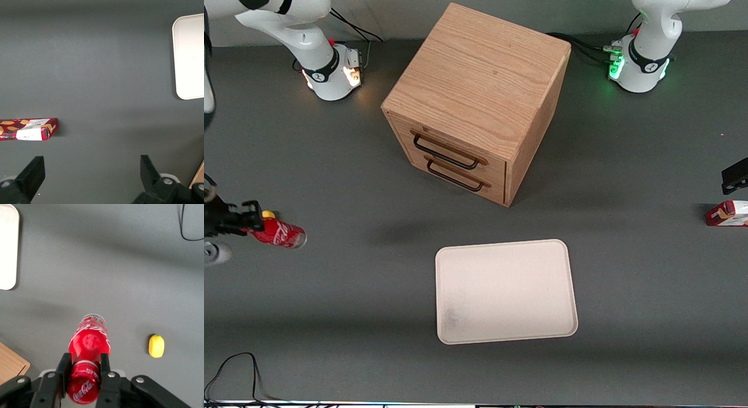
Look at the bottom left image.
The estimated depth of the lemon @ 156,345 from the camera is 21.9 inches.
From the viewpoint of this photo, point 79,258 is 20.9 inches away.
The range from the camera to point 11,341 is 23.2 inches.
